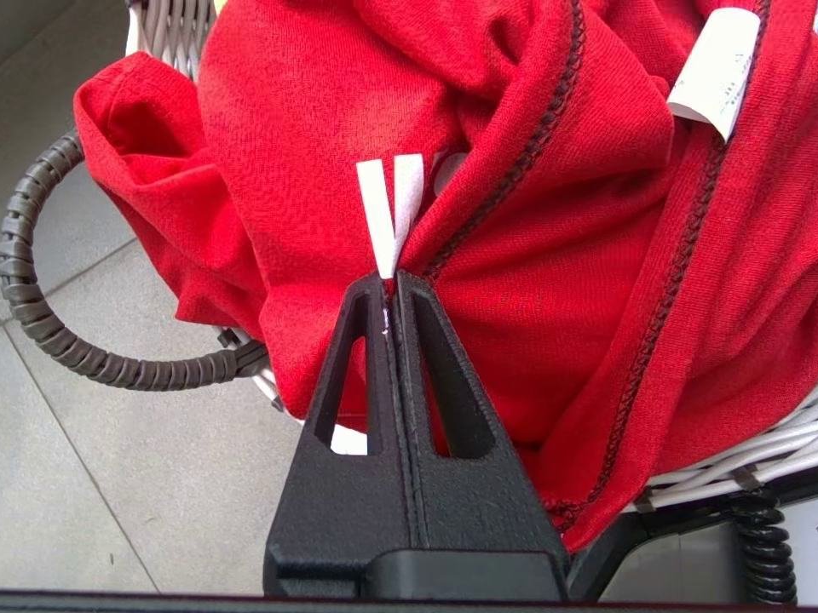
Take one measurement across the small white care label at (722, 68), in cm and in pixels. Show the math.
Physical size ≈ 1.3 cm
Opposite edges: (690, 53), (746, 80)
Apparent size = √((746 − 690)² + (80 − 53)²) = 62 px
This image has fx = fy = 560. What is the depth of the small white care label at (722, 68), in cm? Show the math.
Distance from the camera = focal length × physical size ÷ apparent size = 560 × 1.3 ÷ 62 = 11.7 cm
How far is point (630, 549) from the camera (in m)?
0.30
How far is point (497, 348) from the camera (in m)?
0.13
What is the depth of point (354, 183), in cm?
12.4
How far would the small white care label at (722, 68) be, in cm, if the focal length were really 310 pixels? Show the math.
Distance from the camera = focal length × physical size ÷ apparent size = 310 × 1.3 ÷ 62 = 6.5 cm
